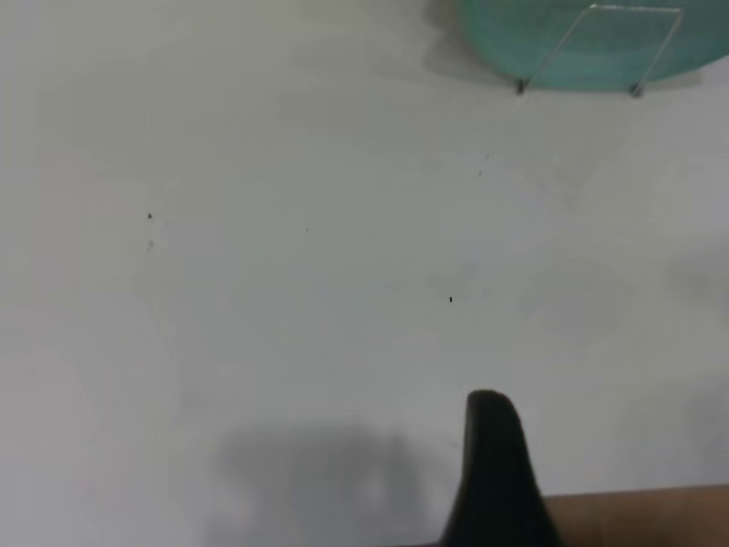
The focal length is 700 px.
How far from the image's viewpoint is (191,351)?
470 millimetres

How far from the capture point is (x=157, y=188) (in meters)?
0.491

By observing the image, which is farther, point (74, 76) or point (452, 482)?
point (74, 76)

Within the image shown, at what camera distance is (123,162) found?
1.620 feet

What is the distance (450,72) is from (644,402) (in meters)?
0.267

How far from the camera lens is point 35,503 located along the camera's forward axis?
45.3 centimetres

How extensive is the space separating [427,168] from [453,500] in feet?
1.380

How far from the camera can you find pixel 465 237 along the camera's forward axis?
48.7 cm

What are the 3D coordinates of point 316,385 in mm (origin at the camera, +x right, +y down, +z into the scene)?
(-38, 70, 467)

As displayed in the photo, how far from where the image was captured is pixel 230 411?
0.464m

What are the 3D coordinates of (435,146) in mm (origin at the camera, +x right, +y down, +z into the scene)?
(45, -97, 499)

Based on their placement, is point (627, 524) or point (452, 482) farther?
point (627, 524)

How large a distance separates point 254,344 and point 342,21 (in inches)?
9.65

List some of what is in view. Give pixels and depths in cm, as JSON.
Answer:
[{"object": "green plate", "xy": [570, 40], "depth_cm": 46.7}]

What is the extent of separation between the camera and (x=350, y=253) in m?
0.484

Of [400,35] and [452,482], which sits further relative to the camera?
[400,35]

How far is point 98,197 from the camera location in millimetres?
489

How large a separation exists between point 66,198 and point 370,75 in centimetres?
23.1
